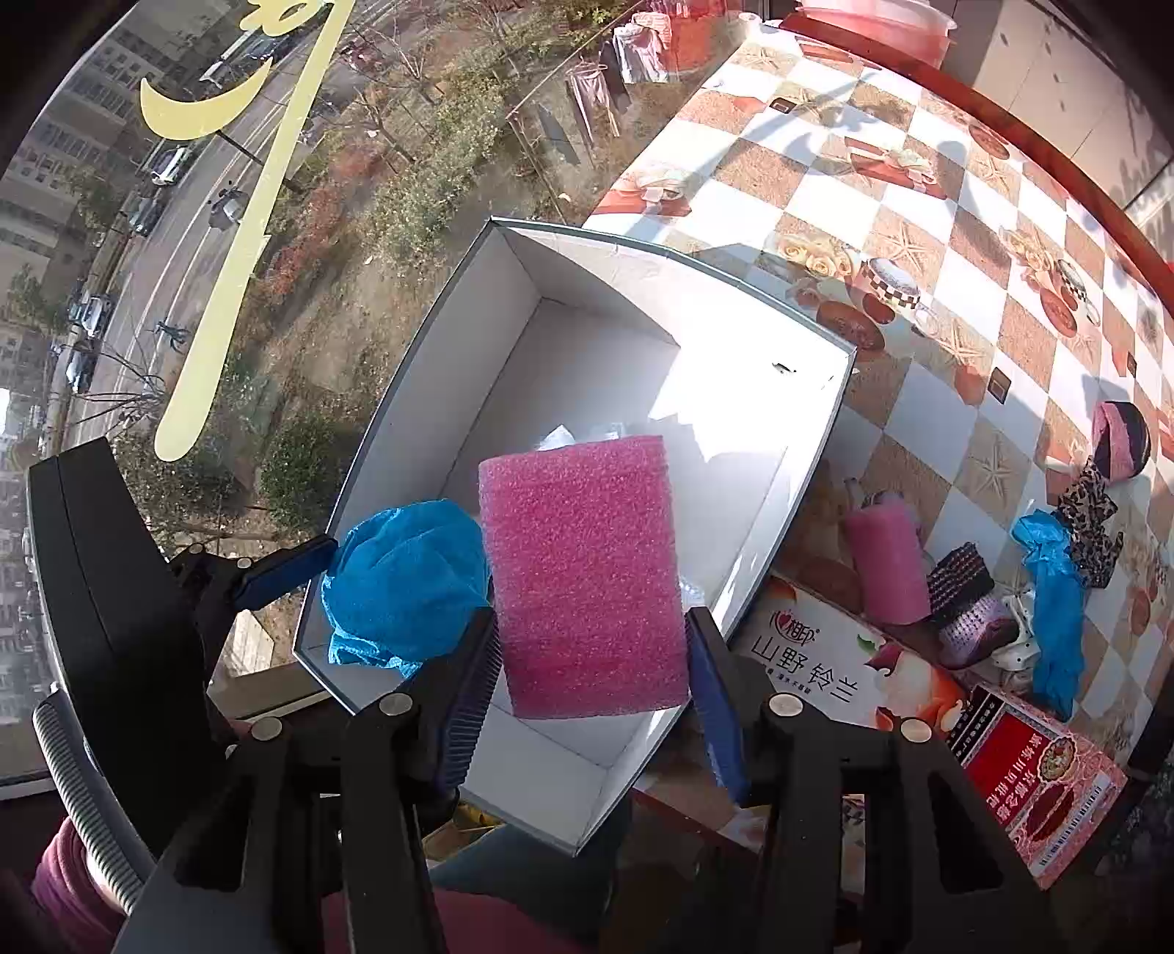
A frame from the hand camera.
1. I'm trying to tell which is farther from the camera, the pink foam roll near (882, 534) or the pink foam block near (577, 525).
The pink foam roll.
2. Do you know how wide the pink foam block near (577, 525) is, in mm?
45 mm.
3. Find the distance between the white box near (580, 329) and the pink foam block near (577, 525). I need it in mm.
224 mm.
